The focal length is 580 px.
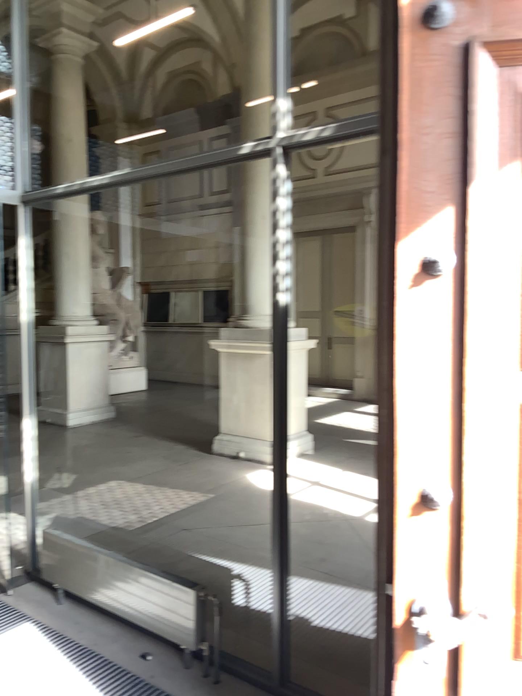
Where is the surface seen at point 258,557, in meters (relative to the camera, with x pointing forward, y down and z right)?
(3.81, 1.43, -0.01)

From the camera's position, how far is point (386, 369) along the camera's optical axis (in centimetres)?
132

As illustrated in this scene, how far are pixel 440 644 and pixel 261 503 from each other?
145 inches

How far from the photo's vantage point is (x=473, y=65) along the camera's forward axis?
4.01 ft

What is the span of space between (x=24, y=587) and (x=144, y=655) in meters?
1.09

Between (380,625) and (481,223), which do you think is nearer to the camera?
(481,223)

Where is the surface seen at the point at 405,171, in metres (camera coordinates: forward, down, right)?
(1.27, -0.37, 0.32)

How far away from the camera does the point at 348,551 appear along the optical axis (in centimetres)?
393

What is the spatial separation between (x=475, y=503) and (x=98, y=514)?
3.84 metres

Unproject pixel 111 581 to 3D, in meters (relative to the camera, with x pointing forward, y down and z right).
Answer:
(2.86, 1.20, -0.73)

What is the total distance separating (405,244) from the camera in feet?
4.20

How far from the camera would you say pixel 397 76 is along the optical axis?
49.6 inches

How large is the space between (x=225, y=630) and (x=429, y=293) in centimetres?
239

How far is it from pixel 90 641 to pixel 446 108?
111 inches

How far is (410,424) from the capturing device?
130 centimetres

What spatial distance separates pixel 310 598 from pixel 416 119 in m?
2.77

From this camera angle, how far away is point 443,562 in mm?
1290

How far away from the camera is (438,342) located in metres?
1.27

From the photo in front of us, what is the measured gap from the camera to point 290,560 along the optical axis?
12.3 feet

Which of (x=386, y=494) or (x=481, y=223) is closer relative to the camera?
(x=481, y=223)
